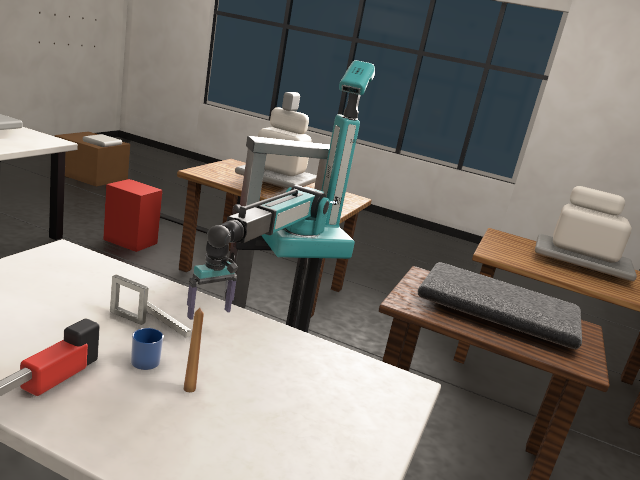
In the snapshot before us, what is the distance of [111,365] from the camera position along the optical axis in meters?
1.70

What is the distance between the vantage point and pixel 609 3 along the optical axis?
5.13 metres

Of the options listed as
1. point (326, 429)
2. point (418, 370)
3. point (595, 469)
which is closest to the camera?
point (326, 429)

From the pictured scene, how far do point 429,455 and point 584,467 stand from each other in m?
0.83

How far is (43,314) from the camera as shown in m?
1.89

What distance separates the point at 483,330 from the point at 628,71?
13.052 ft

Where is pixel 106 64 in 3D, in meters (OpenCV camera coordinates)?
(-2.645, -2.174, 7.068)

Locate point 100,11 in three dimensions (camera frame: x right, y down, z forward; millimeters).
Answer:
(-2591, -2697, 6734)

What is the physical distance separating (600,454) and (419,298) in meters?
1.39

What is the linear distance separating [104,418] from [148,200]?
2968 mm

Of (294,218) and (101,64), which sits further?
(101,64)

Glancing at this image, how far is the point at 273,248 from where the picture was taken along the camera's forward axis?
7.826 feet

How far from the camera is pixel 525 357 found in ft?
7.54

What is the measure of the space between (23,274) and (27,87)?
15.870 ft

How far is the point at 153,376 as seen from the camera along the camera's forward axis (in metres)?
1.69

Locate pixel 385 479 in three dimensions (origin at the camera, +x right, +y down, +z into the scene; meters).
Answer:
(0.168, 0.616, 1.467)

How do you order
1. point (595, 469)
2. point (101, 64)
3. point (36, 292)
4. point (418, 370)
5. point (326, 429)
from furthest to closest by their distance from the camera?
point (101, 64) → point (418, 370) → point (595, 469) → point (36, 292) → point (326, 429)

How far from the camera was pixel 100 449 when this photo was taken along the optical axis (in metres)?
1.38

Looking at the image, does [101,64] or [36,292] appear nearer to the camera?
[36,292]

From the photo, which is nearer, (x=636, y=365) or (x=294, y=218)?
(x=294, y=218)

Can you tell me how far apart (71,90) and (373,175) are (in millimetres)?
3673

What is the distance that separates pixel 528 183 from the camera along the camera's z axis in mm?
5781

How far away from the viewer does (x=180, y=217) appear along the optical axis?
5.19 metres
